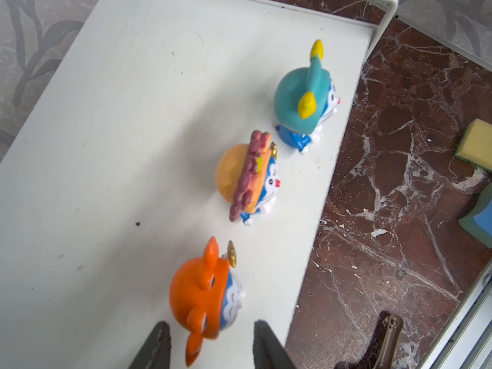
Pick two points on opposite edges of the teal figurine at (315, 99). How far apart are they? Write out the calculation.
Actual size ≈ 2.8 cm
Edges: (282, 79), (335, 112)
Size in the image = √((335 − 282)² + (112 − 79)²) = 62 px
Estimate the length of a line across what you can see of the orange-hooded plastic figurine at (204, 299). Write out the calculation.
Actual size ≈ 2.6 cm
Edges: (177, 272), (230, 324)
Size in the image = √((230 − 177)² + (324 − 272)²) = 74 px
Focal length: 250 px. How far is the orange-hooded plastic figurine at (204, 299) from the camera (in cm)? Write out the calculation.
Distance from the camera = focal length × actual size ÷ size in the image = 250 × 2.6 ÷ 74 = 8.8 cm
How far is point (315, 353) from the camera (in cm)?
40.7
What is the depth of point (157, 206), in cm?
14.5
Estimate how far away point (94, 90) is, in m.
0.172
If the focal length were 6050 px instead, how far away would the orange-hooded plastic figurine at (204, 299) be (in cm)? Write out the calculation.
Distance from the camera = focal length × actual size ÷ size in the image = 6050 × 2.6 ÷ 74 = 212.6 cm
